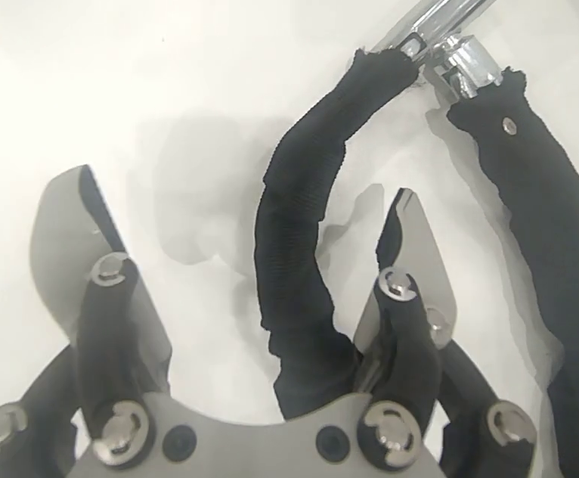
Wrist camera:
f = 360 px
(1) does the point at (287, 437) sit closer to the lens than the point at (280, 241) does
Solution: yes
(2) What's the 3D distance the point at (373, 155) to the point at (261, 262) (mm)?
Solution: 62
(3) Are the camera and the point at (247, 324) separated by more than 80 millimetres?
Solution: yes
(4) Along the viewing direction, how far away is the point at (261, 262) (mm)?
Solution: 125
(5) How far is it from the point at (285, 94) over to the point at (247, 324) (mm)?
Solution: 100
(6) Please report the distance between the lens and the point at (373, 155). I need it in mm.
Solution: 144
